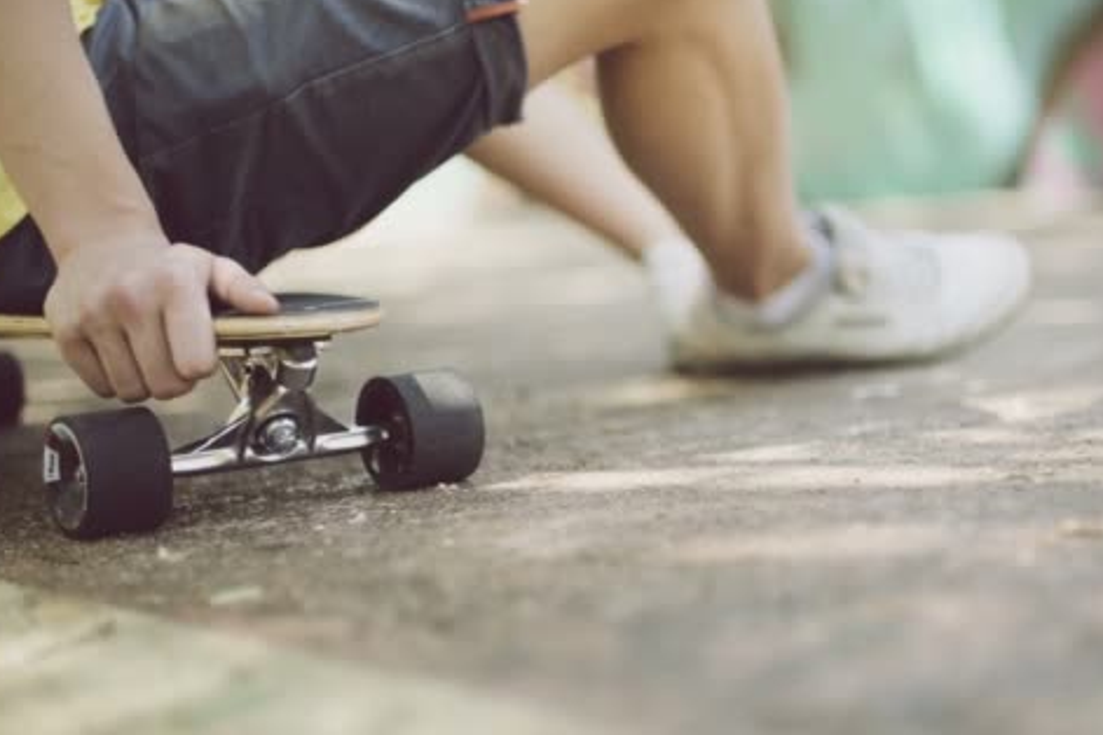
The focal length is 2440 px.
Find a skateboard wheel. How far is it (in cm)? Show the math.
Pixel: (108, 474)
Edge pixels: (48, 497), (169, 448)
Span in the image = √((169 - 48)² + (497 - 448)²) = 131 px
Real span ≈ 6.9 cm
Depth = focal length × real span / span in the image = 2440 × 6.9 / 131 = 128.5 cm
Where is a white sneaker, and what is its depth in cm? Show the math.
Pixel: (858, 300)
Edge pixels: (666, 319), (1026, 282)
Span in the image = √((1026 - 666)² + (319 - 282)²) = 362 px
Real span ≈ 26.0 cm
Depth = focal length × real span / span in the image = 2440 × 26.0 / 362 = 175.2 cm
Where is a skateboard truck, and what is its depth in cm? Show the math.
Pixel: (272, 415)
Edge pixels: (174, 452), (380, 427)
Span in the image = √((380 - 174)² + (452 - 427)²) = 208 px
Real span ≈ 11.4 cm
Depth = focal length × real span / span in the image = 2440 × 11.4 / 208 = 133.7 cm
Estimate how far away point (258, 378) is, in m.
1.33
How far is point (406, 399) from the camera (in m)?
1.35
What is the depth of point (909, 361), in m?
1.76
